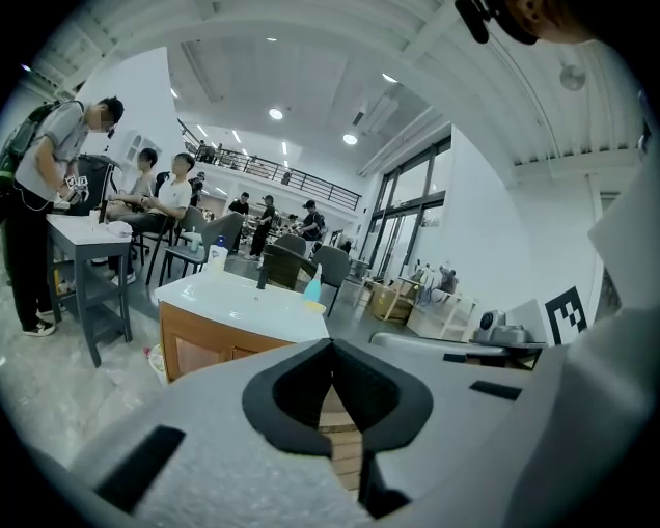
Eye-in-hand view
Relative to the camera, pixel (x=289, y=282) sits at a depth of 1.05 m.
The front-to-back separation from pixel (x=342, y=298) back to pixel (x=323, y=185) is 2.92 m.
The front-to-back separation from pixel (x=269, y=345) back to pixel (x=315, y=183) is 5.32 m.
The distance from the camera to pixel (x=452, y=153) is 2.29 m.
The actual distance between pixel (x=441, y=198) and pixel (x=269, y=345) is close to 3.77 m.
